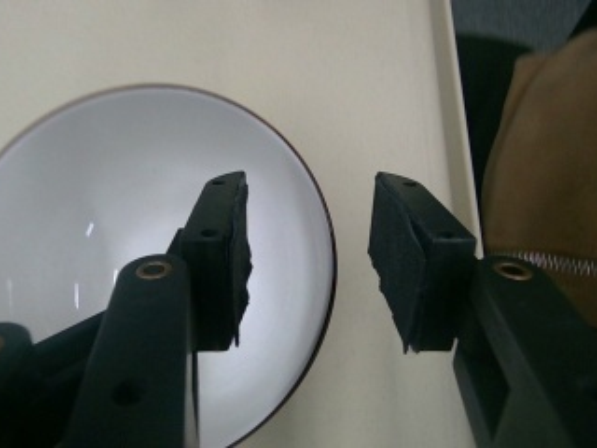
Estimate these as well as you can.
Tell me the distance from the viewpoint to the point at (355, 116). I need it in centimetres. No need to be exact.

20 centimetres

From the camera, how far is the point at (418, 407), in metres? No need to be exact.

0.17 metres

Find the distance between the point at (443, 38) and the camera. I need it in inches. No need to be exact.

8 inches

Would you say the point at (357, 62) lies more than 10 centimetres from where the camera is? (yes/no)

yes

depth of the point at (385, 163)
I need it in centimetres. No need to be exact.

20 centimetres

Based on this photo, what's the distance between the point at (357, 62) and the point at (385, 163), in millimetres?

57 millimetres

